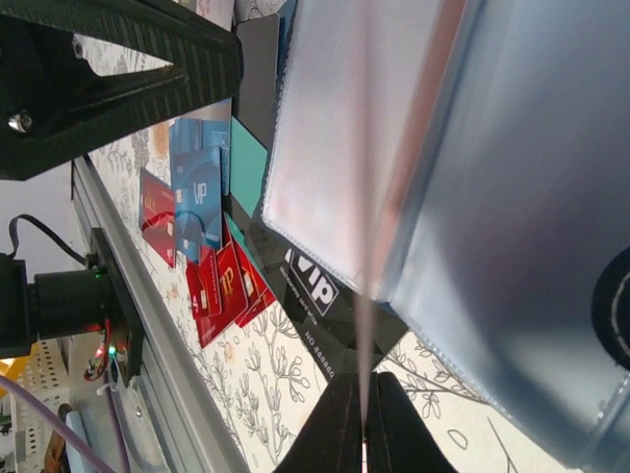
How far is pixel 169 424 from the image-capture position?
348 millimetres

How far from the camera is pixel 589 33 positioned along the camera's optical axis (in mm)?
78

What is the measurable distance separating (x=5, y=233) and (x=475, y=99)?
76.7cm

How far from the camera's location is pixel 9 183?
2.194 ft

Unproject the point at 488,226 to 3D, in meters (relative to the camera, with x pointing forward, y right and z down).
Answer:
(0.098, 0.040, -0.002)

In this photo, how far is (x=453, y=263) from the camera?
0.107 metres

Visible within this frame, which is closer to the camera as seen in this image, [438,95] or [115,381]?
[438,95]

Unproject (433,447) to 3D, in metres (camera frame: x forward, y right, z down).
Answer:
(0.060, 0.016, 0.029)

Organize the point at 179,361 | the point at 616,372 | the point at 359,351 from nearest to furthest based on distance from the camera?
the point at 616,372
the point at 359,351
the point at 179,361

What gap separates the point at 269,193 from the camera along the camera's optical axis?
163 mm

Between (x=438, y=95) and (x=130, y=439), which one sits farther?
(x=130, y=439)

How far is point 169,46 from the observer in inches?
5.15

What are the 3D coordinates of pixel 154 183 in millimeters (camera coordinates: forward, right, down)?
(353, -121, -40)

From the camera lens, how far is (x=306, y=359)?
0.612 feet

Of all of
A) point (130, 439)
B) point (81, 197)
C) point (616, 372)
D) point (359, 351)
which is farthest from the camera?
point (81, 197)

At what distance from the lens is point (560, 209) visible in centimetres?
8.3

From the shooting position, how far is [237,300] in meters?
0.234

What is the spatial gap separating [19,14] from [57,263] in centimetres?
66.6

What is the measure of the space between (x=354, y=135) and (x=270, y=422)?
0.151 m

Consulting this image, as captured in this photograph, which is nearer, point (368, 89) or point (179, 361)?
point (368, 89)

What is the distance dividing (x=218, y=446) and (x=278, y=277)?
148 mm

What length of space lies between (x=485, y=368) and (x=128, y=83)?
138 millimetres

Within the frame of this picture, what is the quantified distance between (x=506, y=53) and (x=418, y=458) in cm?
8.2
